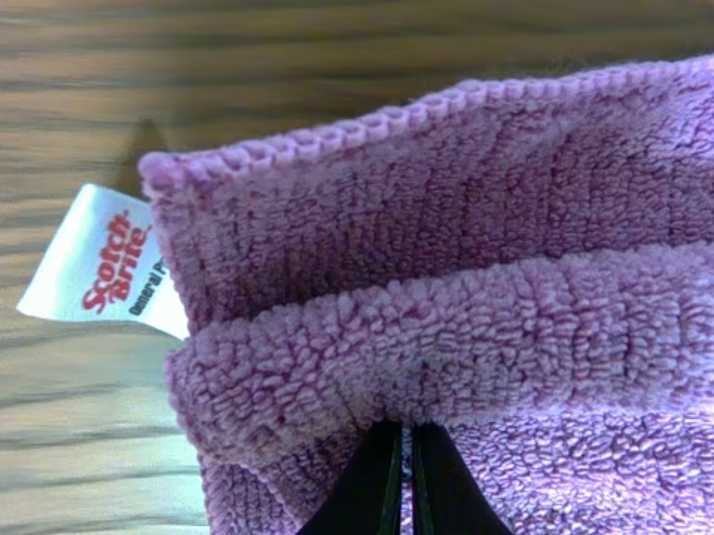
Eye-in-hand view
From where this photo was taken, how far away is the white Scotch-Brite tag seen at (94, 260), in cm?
8.8

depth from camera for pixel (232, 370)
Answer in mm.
76

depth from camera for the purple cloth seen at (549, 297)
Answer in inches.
2.9

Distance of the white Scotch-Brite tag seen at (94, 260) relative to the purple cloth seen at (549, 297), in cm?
7.7

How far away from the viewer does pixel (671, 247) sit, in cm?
7.9

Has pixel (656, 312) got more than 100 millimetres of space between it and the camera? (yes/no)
no

